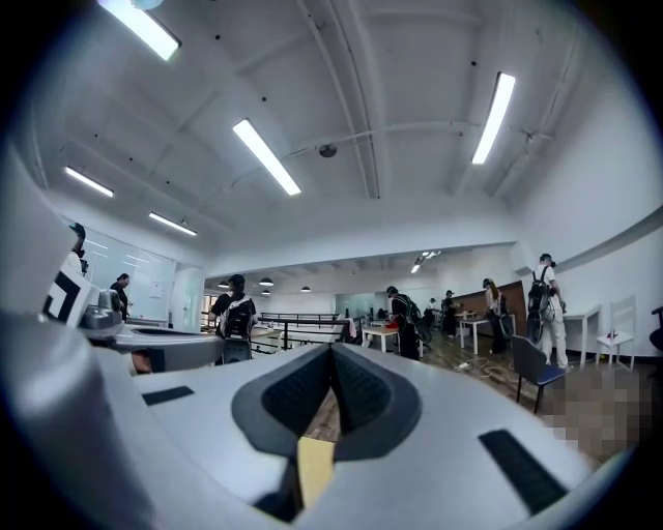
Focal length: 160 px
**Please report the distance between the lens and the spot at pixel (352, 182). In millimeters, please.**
2975 millimeters

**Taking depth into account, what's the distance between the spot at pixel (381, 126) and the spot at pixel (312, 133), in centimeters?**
104 centimeters

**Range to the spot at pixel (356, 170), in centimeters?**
267 centimeters

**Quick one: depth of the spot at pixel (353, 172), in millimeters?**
2714 millimeters

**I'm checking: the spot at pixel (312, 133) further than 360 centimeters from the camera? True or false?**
false

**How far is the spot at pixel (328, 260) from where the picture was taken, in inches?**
122 inches

